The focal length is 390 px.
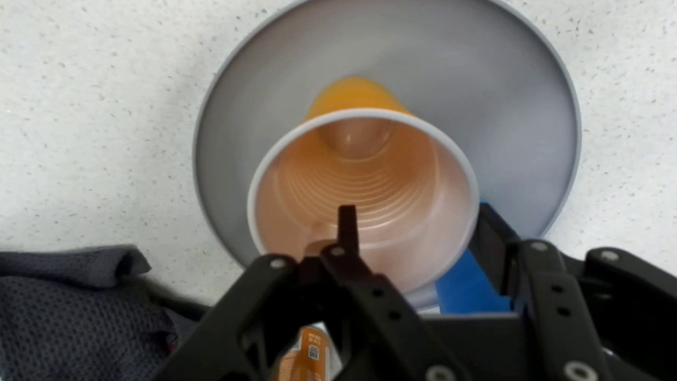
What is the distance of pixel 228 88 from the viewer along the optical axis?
0.794 feet

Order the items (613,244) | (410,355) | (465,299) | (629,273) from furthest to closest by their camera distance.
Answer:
(613,244) > (465,299) > (629,273) > (410,355)

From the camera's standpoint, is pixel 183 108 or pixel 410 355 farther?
pixel 183 108

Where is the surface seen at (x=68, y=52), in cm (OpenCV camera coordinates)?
(-16.5, -8.4, 24.0)

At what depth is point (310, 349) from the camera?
0.354 m

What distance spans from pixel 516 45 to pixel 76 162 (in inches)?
12.01

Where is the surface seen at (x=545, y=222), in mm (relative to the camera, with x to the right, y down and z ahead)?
(161, 25, 302)

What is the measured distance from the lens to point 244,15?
0.754 ft

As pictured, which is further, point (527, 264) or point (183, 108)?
point (183, 108)

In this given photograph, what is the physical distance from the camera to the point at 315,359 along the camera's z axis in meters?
0.349

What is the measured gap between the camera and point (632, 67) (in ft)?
0.819

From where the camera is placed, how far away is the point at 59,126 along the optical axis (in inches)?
10.45

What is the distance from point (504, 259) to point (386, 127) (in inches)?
5.31

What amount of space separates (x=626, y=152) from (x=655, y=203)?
0.202 feet

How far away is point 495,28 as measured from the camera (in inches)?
8.97

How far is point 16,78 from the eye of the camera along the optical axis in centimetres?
24.7

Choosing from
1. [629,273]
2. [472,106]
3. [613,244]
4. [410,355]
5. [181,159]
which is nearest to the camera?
[410,355]

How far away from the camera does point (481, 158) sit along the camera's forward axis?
279 mm

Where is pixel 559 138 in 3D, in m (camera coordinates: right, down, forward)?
(0.152, -0.036, 0.267)

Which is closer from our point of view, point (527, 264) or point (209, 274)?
point (527, 264)

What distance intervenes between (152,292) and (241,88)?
0.704 feet

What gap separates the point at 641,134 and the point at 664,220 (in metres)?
0.093

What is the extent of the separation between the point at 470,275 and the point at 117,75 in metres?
0.252
